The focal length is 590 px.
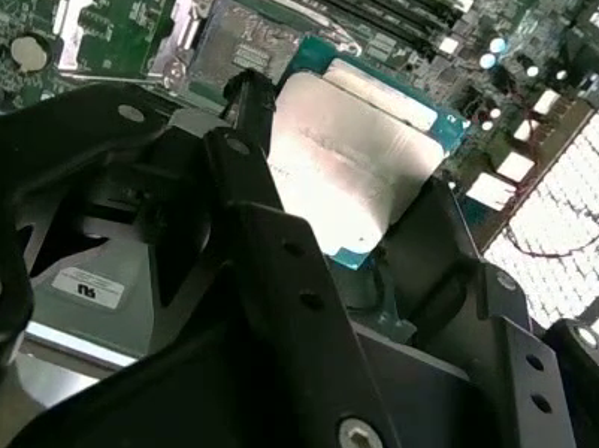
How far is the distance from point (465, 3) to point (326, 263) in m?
0.23

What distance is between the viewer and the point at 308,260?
0.289 feet

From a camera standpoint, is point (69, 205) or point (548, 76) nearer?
point (69, 205)

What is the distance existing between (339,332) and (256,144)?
0.164 ft

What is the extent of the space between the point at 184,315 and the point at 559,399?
0.06 metres

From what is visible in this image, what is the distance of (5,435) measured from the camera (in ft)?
0.21

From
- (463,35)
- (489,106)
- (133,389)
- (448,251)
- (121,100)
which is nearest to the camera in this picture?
(133,389)

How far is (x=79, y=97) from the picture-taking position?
0.342 feet

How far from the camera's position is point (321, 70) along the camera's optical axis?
139 mm

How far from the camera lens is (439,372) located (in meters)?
0.09

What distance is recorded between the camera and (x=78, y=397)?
6.5 cm

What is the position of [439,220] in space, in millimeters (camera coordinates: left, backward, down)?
(-34, -143, -1)

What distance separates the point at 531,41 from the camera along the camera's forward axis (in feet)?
1.01

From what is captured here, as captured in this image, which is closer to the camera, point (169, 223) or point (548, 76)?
point (169, 223)

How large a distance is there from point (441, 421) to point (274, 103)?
0.08 meters

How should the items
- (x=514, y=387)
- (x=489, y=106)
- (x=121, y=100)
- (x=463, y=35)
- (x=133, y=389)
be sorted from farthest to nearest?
(x=489, y=106) > (x=463, y=35) > (x=121, y=100) > (x=514, y=387) > (x=133, y=389)

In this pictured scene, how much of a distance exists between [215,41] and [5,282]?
27.0cm

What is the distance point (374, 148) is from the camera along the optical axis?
0.15 m

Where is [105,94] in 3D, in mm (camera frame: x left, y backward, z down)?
(36, -109, -24)

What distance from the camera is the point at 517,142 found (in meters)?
0.32

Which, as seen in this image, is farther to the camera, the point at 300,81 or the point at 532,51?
the point at 532,51

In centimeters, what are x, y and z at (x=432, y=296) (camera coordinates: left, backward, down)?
(-3.0, -13.5, 1.6)

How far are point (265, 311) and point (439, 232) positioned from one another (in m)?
0.07
